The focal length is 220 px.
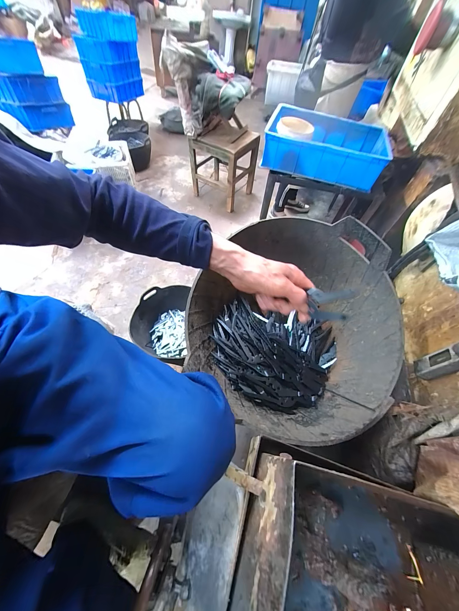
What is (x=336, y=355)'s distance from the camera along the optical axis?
1.792 ft

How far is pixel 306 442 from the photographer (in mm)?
348

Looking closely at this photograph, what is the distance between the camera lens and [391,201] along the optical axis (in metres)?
1.44

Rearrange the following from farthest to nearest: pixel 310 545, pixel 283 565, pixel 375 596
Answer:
pixel 310 545 → pixel 375 596 → pixel 283 565

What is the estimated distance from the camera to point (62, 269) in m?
1.58

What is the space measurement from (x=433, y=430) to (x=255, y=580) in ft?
0.97

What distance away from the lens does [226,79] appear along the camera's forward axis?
4.937 ft

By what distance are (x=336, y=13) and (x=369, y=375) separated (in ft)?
5.22

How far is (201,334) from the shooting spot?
0.47 metres

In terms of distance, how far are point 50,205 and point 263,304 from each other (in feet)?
0.94

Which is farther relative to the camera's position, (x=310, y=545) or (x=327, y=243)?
(x=327, y=243)

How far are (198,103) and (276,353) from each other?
1.93m

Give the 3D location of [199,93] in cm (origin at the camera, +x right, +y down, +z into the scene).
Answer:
(-20.3, -146.8, 153.5)

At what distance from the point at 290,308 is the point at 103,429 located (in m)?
0.27

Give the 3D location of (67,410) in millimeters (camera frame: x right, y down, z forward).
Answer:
(-175, 113, 243)

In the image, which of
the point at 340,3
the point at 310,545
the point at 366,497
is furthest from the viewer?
the point at 340,3

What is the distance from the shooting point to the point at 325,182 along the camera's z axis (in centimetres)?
103.5

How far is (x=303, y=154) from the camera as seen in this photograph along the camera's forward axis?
945 millimetres

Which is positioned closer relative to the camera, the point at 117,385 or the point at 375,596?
the point at 117,385

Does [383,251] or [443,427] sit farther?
[383,251]

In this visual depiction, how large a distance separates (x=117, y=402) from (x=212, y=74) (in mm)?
2122

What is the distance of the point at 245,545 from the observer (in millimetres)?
288

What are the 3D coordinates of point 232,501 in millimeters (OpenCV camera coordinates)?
(5, 300, 345)
